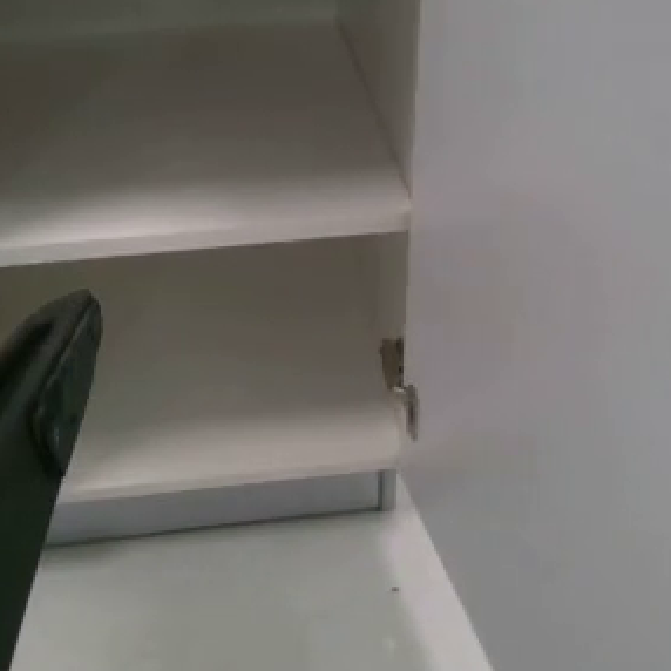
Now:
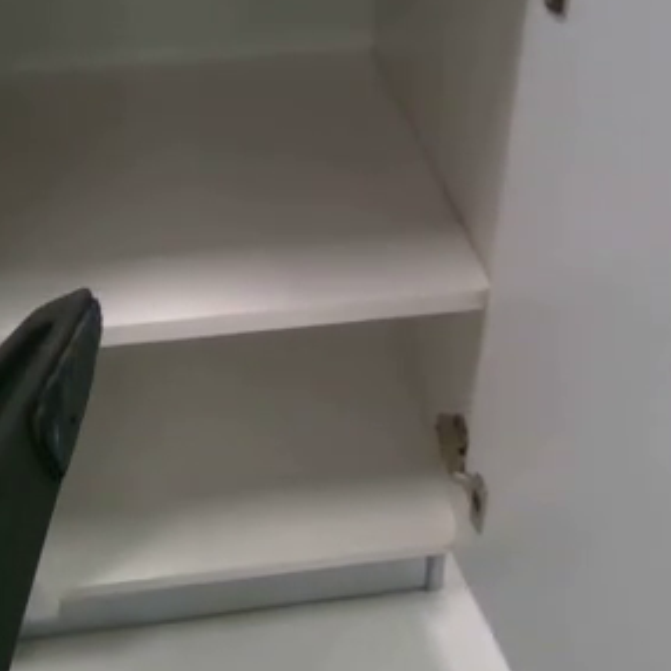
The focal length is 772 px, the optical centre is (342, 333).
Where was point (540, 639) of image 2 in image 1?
[461, 520]
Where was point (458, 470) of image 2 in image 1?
[396, 385]
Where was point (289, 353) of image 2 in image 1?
[258, 297]
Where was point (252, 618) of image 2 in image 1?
[221, 534]
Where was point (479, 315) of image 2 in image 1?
[404, 236]
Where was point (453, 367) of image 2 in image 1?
[394, 293]
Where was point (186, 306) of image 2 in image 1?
[148, 224]
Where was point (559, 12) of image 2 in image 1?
out of view
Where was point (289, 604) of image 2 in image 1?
[256, 522]
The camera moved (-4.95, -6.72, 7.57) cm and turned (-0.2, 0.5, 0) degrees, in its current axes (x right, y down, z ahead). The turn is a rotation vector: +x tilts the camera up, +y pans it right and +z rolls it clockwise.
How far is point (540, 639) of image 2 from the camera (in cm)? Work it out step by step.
Same point in image 1: (461, 520)
Lens distortion: small
With the camera's turn undone = (461, 520) rotated by (0.2, -0.5, 0) degrees = (454, 517)
Disparity in y = 517 − 639 = -122 px
Pixels from centre = 517 − 333 = 184 px
Depth = (focal length × move down − pixels from centre × move ahead) / disparity = (772 × (-6.72) − 184 × 7.57) / (-122) = (-5187.84 − 1392.88) / (-122) = -6580.72 / (-122) = 53.9 cm
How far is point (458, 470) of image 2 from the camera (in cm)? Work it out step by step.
Same point in image 1: (396, 385)
Lens distortion: small
With the camera's turn undone = (396, 385) rotated by (0.2, -0.5, 0) degrees = (389, 382)
Disparity in y = 382 − 470 = -88 px
Pixels from centre = 382 − 333 = 49 px
Depth = (focal length × move down − pixels from centre × move ahead) / disparity = (772 × (-6.72) − 49 × 7.57) / (-88) = (-5187.84 − 370.93) / (-88) = -5558.77 / (-88) = 63.2 cm
